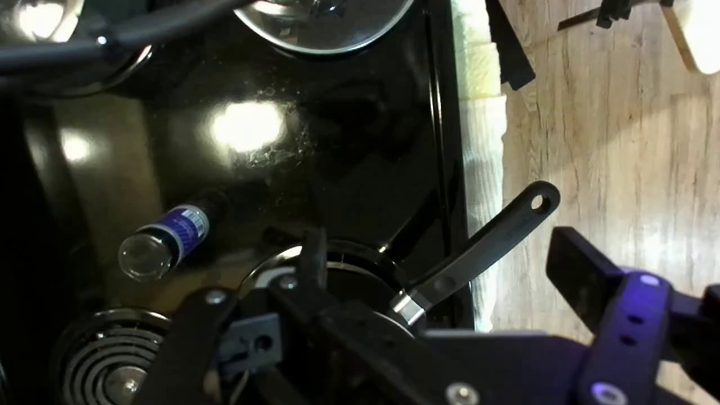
The pot handle at column 484, row 250 is at a depth of 369 millimetres.
Seen from the camera, the surface at column 40, row 116 lies at a depth of 423 millimetres.
Going straight from the pot handle at column 484, row 250 to the surface at column 624, row 128 covers 1335 millimetres.
Comparing how far the surface at column 556, row 374 and the surface at column 509, row 153 are from the camera, the farther is the surface at column 509, row 153.
The image puts the surface at column 112, row 144 at a depth of 431 millimetres.
Along the camera's viewing axis, the surface at column 624, row 128 is 1407 millimetres out.
The estimated depth of the surface at column 705, row 181 from the camera is 1468 millimetres.
